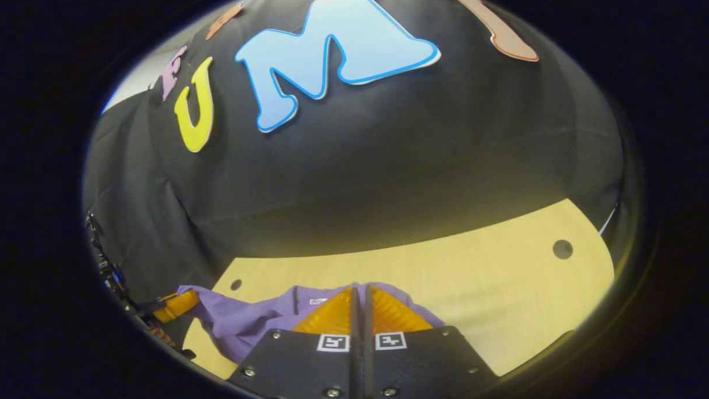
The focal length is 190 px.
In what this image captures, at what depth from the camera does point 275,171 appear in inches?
13.98

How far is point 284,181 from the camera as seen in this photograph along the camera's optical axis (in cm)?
36.0

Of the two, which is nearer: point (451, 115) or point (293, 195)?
point (451, 115)

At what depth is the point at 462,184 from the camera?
0.905ft

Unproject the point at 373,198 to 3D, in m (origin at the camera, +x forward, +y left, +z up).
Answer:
(0.330, -0.033, 0.003)

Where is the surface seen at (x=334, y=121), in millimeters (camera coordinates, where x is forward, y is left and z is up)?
(270, 33, 139)

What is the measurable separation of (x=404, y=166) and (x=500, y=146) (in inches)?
6.73

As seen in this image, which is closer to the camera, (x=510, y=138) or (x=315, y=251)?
(x=510, y=138)

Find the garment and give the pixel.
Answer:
(248, 325)

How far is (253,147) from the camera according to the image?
1.118 feet

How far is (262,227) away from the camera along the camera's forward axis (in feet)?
1.524

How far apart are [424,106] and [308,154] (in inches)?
8.31

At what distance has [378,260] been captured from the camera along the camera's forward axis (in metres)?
0.367

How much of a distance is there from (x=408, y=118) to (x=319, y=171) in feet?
0.600

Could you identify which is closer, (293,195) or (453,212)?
(453,212)

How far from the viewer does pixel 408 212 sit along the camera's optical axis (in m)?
0.330

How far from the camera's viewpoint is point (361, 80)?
217mm

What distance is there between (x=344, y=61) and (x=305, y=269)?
0.496m
